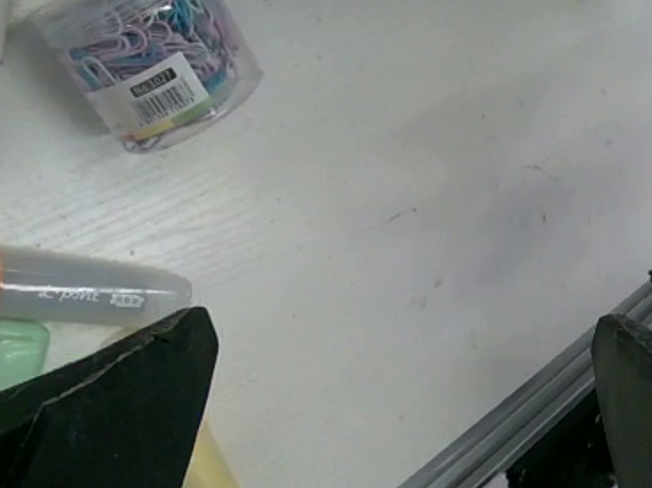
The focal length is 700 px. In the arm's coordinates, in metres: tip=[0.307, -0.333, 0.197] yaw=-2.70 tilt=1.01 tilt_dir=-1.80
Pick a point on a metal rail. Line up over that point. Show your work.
Metal rail: at (457, 474)
Where the gripper would land: (101, 242)
Offset right in the image ≈ 0.211 m
Offset up in the image ≈ -0.175 m
Image right, in the arm's axes = (cos(yaw), sin(yaw)) = (cos(-2.70), sin(-2.70)) = (-0.904, -0.427)
Image up, in the arm's axes = (-sin(yaw), cos(yaw)) = (0.427, -0.904)
Move = offset right * image right + offset up * image up = 0.211 * (-0.904, -0.427) + (-0.175) * (0.427, -0.904) = (-0.265, 0.068) m
Target = tip + move = (0.307, -0.333) + (-0.265, 0.068) = (0.042, -0.265) m
Distance to move = sqrt((-0.265)^2 + 0.068^2) = 0.274 m
Lined up already (within 0.02 m)? 0.274 >= 0.02, so no
